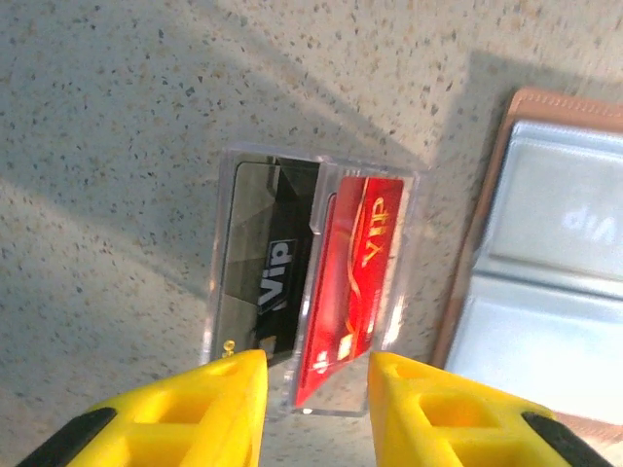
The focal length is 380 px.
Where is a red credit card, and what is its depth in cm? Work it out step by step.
Location: (362, 213)
Edges: (332, 374), (369, 178)
Apparent size = sqrt((369 - 332)^2 + (374 - 178)^2) = 199 px
Physical size ≈ 8.4 cm
Distance from the camera = focal length * physical size / apparent size = 380 * 8.4 / 199 = 16.0 cm
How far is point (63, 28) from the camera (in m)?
0.175
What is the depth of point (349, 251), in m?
0.146
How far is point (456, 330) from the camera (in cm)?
18.8
